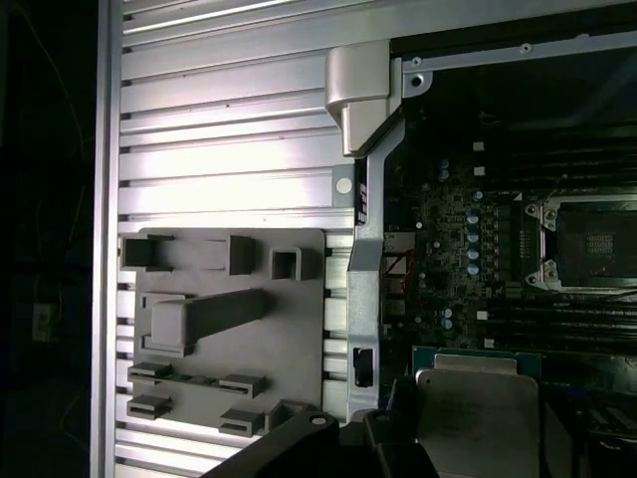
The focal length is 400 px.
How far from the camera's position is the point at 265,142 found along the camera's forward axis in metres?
0.370

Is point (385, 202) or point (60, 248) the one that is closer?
point (385, 202)

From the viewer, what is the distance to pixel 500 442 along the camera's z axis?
5.71 inches

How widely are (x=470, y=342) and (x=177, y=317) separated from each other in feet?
0.686

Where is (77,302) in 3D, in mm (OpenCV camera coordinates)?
(-879, 204, 1435)

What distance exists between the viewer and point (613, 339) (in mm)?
270

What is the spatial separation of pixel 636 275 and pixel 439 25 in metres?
0.243

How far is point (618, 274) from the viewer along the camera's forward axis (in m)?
0.268

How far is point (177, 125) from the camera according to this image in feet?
1.312

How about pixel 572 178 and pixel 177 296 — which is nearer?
pixel 572 178

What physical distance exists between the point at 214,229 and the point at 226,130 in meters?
0.097

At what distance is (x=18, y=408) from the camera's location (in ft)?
4.957

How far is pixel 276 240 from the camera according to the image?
0.359m

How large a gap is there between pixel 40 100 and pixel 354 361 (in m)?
1.794

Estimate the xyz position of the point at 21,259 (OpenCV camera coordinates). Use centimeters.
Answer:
(-114.5, 5.0, 151.4)

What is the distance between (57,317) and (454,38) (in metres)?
1.688

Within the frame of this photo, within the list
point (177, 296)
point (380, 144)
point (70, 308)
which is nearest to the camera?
point (380, 144)

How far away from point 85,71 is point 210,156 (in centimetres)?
141.3

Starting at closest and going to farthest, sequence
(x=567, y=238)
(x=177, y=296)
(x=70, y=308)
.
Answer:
(x=567, y=238), (x=177, y=296), (x=70, y=308)

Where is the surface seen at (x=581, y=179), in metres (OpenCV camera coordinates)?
(0.188, -0.048, 0.277)

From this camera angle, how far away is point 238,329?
36.7 centimetres

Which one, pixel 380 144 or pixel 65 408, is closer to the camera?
pixel 380 144

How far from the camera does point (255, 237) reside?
0.366 metres
